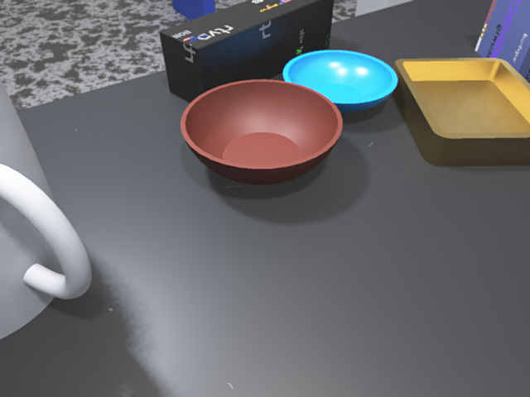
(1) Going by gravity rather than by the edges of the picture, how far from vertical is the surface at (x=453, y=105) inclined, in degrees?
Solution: 90
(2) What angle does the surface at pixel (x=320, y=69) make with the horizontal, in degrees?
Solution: 38
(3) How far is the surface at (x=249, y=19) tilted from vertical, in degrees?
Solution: 90
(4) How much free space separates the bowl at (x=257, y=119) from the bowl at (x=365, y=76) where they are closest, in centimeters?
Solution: 0.7
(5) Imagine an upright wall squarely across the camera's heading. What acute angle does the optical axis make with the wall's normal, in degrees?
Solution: 44
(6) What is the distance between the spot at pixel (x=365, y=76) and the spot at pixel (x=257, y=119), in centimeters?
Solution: 11.5
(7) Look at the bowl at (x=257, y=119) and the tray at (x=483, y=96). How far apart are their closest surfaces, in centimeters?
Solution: 6.3
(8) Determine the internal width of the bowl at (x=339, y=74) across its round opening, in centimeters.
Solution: 8.4
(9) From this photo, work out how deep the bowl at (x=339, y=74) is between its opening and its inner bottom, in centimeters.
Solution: 2.0
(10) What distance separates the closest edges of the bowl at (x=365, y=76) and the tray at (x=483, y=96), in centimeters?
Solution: 0.4
